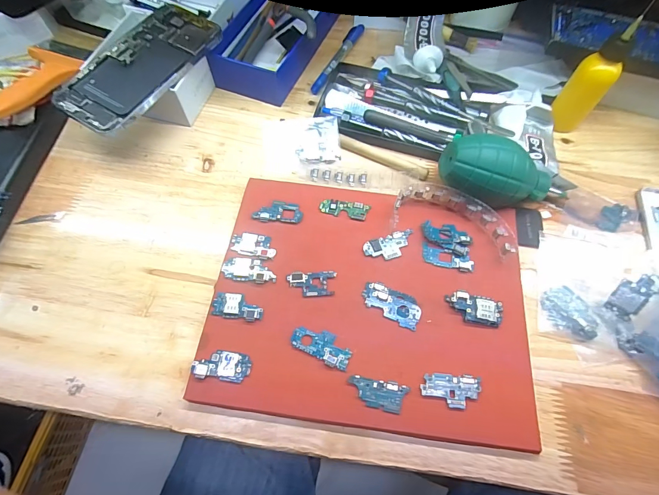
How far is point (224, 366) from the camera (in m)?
0.248
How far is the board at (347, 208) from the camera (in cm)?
31.2
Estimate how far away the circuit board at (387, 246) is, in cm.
29.7
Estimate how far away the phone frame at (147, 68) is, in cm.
33.4
